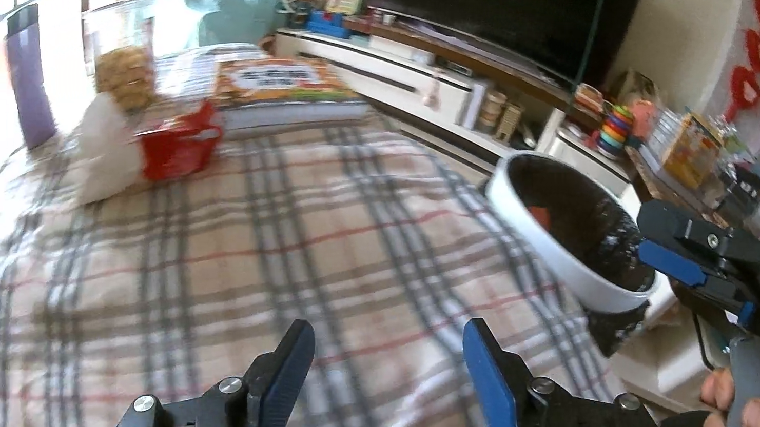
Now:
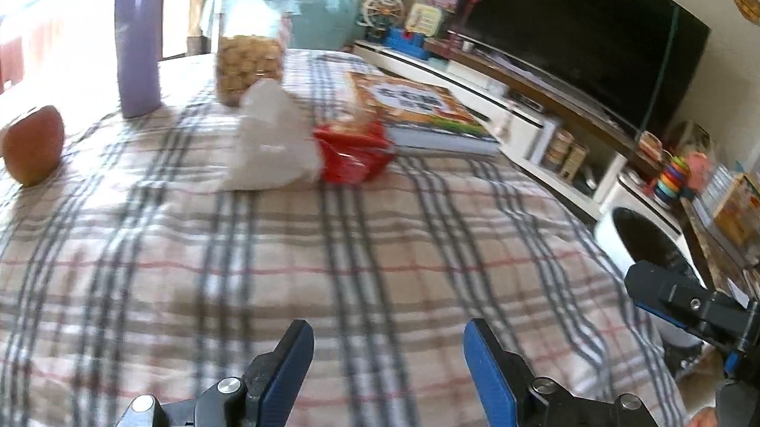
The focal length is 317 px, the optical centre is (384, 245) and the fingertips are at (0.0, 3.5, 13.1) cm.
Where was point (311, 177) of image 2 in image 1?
[139, 178]
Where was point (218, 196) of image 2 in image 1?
[75, 212]
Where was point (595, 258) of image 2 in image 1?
[474, 215]
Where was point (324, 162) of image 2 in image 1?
[146, 162]
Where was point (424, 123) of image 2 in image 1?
[275, 99]
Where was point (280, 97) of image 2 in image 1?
[106, 108]
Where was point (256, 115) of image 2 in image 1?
[87, 130]
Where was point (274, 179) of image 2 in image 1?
[112, 187]
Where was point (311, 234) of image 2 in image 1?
[138, 234]
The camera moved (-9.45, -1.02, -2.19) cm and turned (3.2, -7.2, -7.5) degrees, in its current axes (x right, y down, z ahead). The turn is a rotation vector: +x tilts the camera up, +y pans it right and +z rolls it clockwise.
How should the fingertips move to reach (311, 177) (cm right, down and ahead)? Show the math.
In image 1: (139, 178)
Lens distortion: too large to triangulate
Depth by eye ≈ 21.5 cm
Right of the camera ≈ -5.1 cm
Down from the camera ≈ -4.8 cm
Offset = (right, down, depth) - fingertips = (-5.1, -4.8, 21.5) - (0.0, 3.5, 13.1) = (-5.1, -8.3, 8.4) cm
If I closed now, would that point be between the fingertips? no
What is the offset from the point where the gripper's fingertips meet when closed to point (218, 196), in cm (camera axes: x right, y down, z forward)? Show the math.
In image 1: (75, 212)
Lens distortion: too large to triangulate
Depth by eye ≈ 21.0 cm
Right of the camera ≈ -12.3 cm
Down from the camera ≈ -3.6 cm
Offset = (right, down, depth) - fingertips = (-12.3, -3.6, 21.0) - (0.0, 3.5, 13.1) = (-12.3, -7.1, 7.9) cm
If I closed now, would that point be between the fingertips? no
